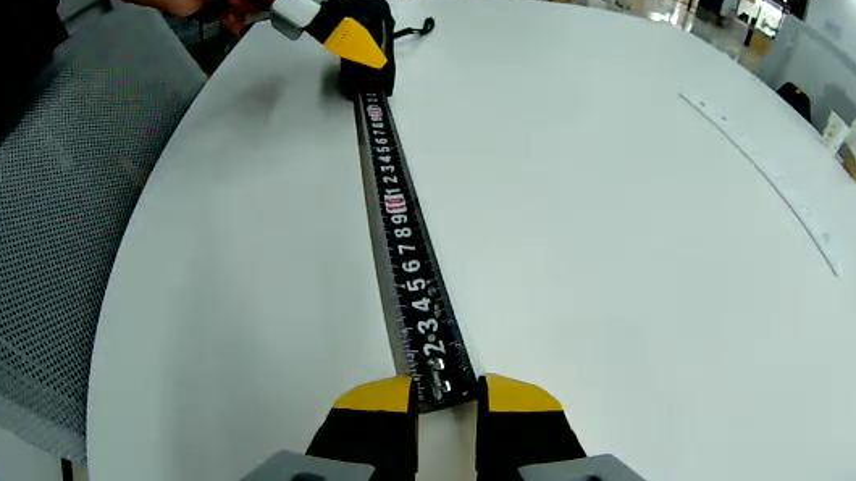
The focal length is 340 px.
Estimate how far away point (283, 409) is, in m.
0.110
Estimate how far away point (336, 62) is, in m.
0.339
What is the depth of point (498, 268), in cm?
16.7
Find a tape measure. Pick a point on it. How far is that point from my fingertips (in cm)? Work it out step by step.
Where the fingertips would meet: pixel (458, 363), depth ≈ 12.5 cm
Tape measure: pixel (428, 344), depth ≈ 12.4 cm
Ahead = object depth - fingertip depth = 12.4 - 12.5 = -0.1 cm
Right of the fingertips ≈ -1.2 cm
Down from the fingertips ≈ -0.9 cm
Straight-line distance = √(ahead² + right² + down²) = √((-0.1)² + (-1.2)² + (-0.9)²) = 1.5 cm
